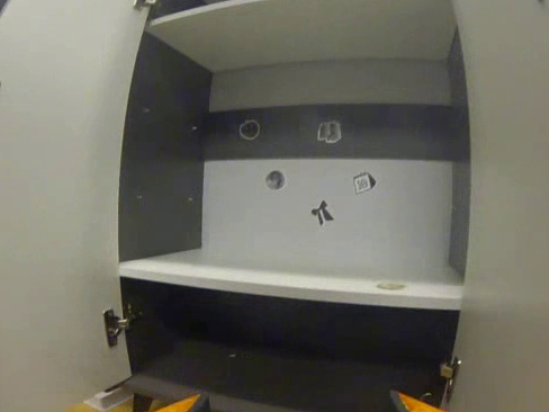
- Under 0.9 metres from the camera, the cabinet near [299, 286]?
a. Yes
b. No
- a
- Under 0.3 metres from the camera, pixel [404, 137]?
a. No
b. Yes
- a
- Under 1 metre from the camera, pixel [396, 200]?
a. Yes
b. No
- a
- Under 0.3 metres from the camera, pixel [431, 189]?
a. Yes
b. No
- b
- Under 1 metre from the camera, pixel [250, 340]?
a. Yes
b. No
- a
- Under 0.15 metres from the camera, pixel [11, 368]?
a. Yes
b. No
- b
